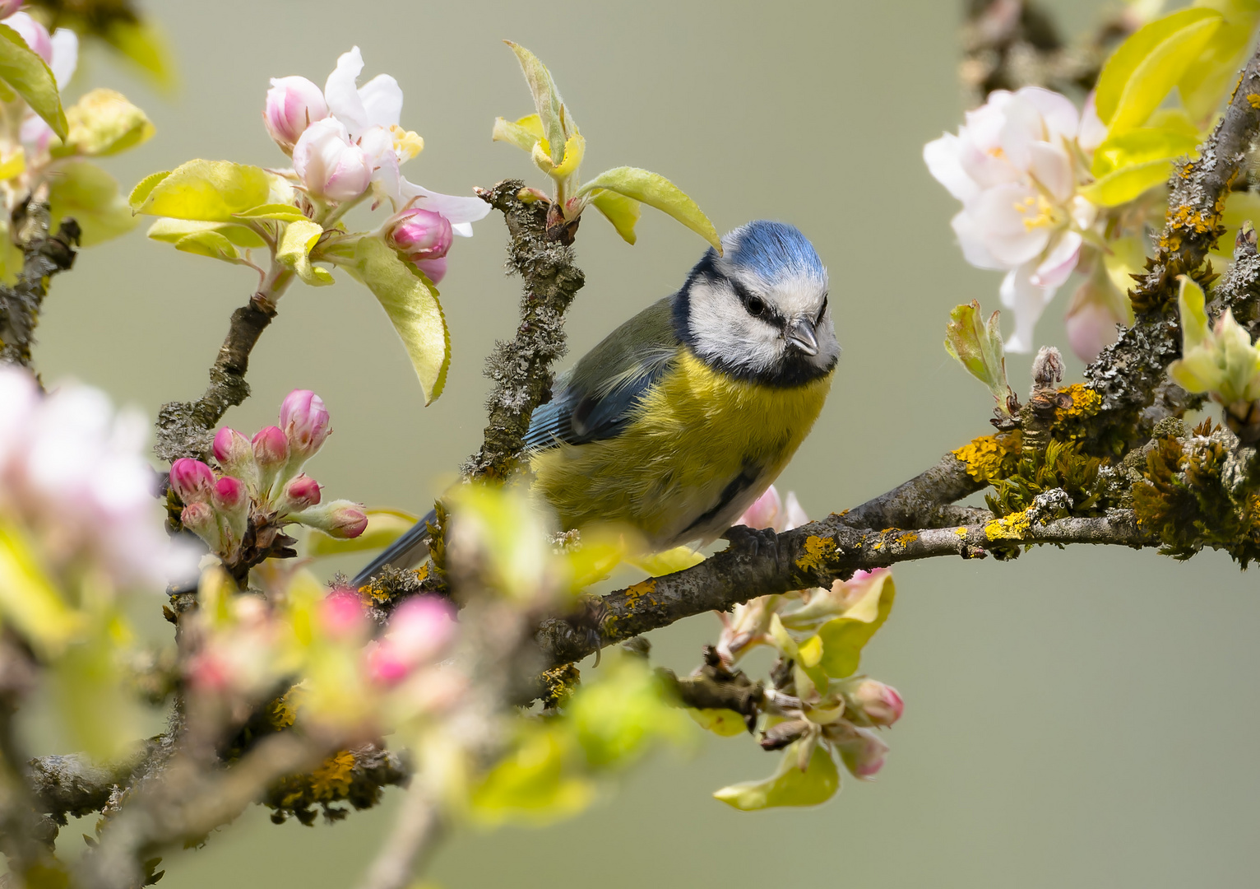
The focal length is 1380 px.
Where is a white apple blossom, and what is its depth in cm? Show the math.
Pixel: (1022, 193)
Edges: (1017, 92), (1027, 350)
Apparent span = √((1027 − 1017)² + (350 − 92)²) = 258 px
Real span ≈ 5.0 cm
Depth = focal length × real span ÷ apparent span = 1380 × 5.0 ÷ 258 = 26.7 cm
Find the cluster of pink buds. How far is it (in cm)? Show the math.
Pixel: (263, 486)
Edges: (185, 526), (331, 430)
Apparent span = √((331 − 185)² + (526 − 430)²) = 175 px
Real span ≈ 3.0 cm
Depth = focal length × real span ÷ apparent span = 1380 × 3.0 ÷ 175 = 23.7 cm
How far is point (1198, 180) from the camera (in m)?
0.239
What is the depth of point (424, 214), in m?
0.237
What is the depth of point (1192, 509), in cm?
21.4
